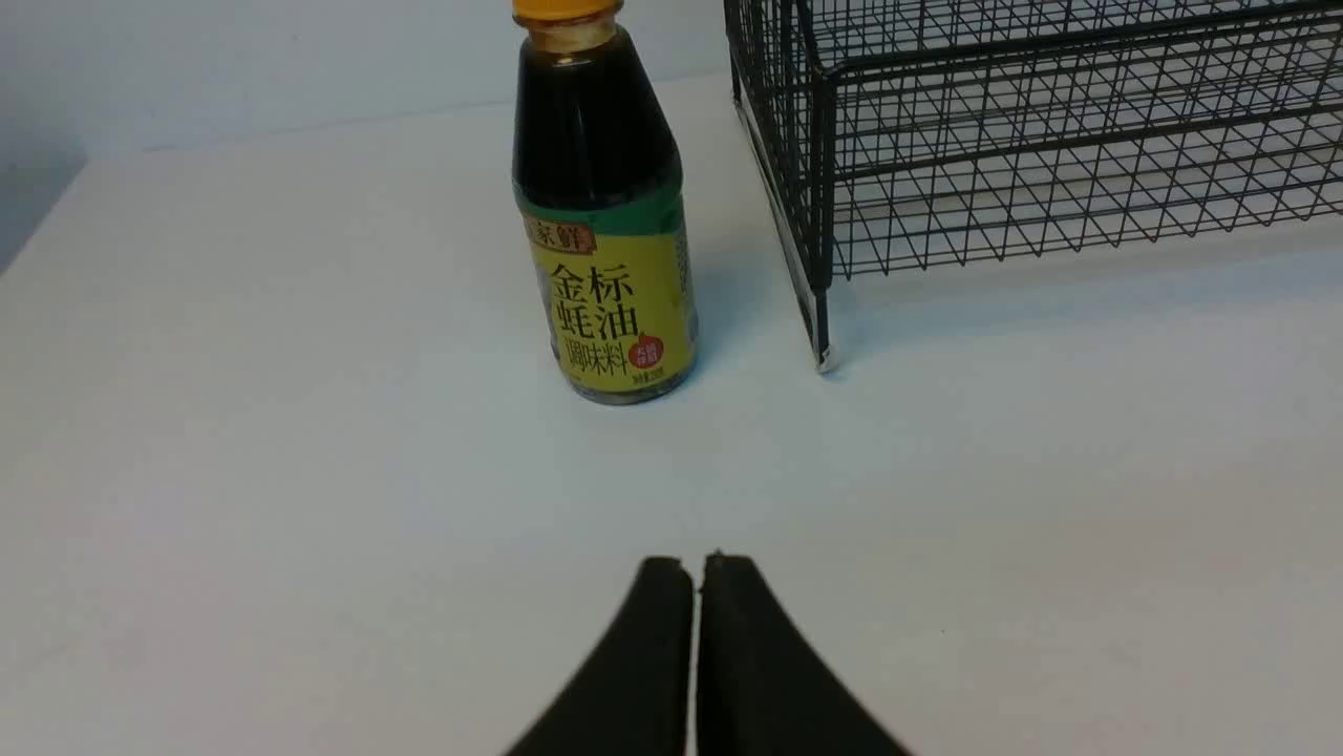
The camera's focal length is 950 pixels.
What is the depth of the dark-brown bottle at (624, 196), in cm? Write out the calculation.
Real size ~ 5.4 cm
Edge pixels: (519, 207), (682, 191)
Size in pixels = sqrt((682 - 519)**2 + (207 - 191)**2) = 164 px
Depth = focal length * real size / size in pixels = 950 * 5.4 / 164 = 31.3 cm
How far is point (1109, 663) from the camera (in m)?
0.259
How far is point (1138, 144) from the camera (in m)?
0.417
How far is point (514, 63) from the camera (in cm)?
54.4
